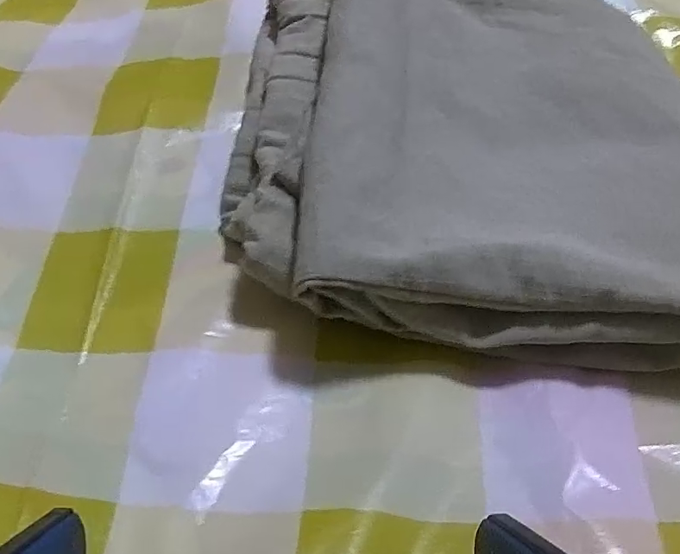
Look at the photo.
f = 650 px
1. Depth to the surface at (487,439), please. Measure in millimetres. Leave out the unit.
187
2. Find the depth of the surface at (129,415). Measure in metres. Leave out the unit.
0.187
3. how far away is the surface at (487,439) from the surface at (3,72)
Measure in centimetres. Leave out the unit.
29.5
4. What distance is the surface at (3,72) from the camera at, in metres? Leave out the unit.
0.299
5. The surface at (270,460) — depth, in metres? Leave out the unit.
0.181
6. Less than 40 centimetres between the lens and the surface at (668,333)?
Yes.
